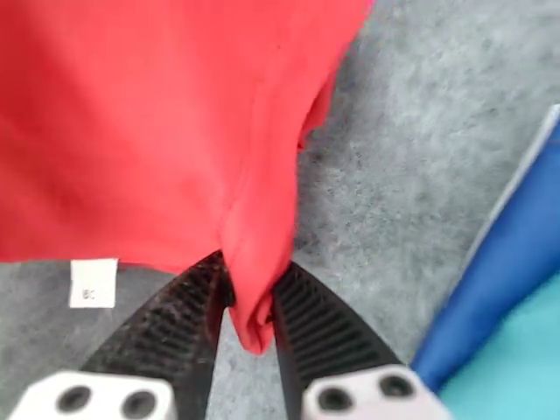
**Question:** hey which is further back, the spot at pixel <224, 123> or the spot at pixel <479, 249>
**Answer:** Between the spot at pixel <224, 123> and the spot at pixel <479, 249>, the object deeper in the scene is the spot at pixel <479, 249>.

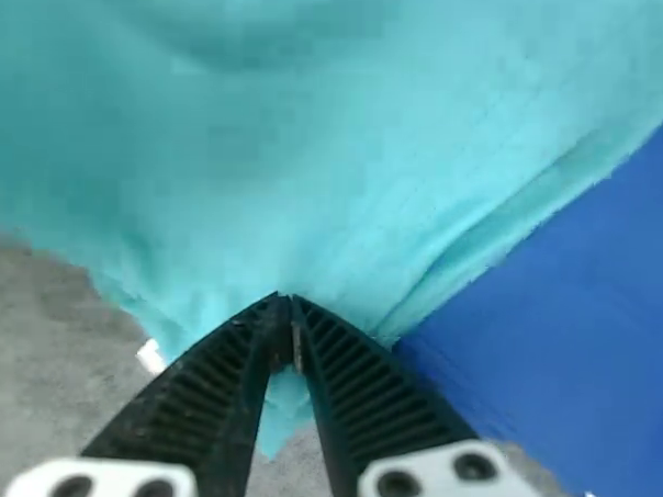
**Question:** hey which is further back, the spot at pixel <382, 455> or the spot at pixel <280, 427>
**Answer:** Between the spot at pixel <382, 455> and the spot at pixel <280, 427>, the object deeper in the scene is the spot at pixel <280, 427>.

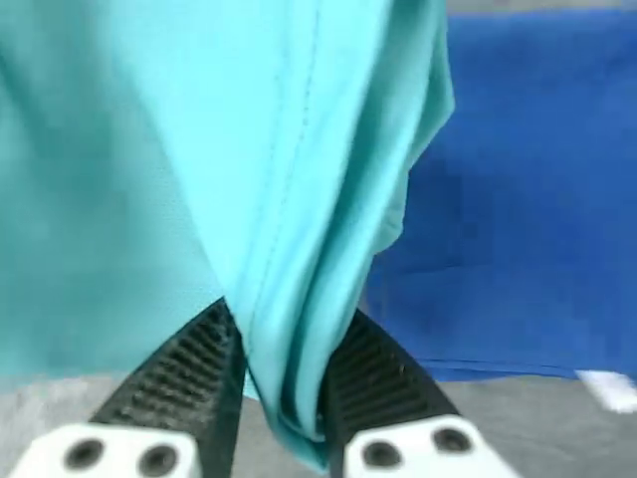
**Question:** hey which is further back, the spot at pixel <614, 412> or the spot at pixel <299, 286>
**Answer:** Between the spot at pixel <614, 412> and the spot at pixel <299, 286>, the object deeper in the scene is the spot at pixel <614, 412>.

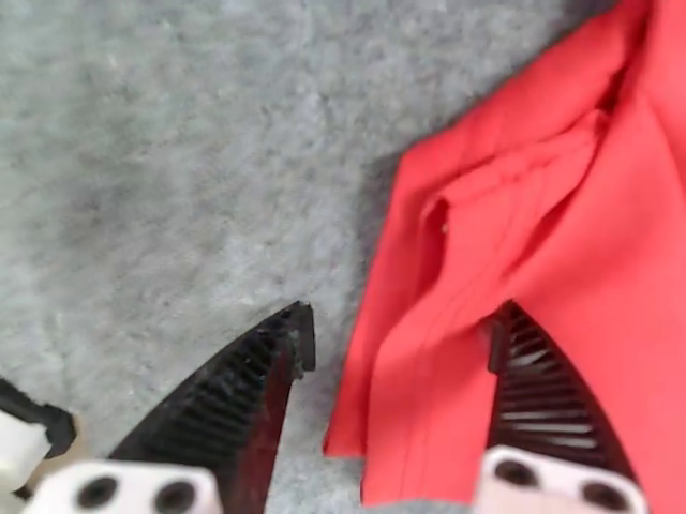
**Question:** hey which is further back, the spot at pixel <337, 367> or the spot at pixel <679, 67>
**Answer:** Between the spot at pixel <337, 367> and the spot at pixel <679, 67>, the object deeper in the scene is the spot at pixel <337, 367>.

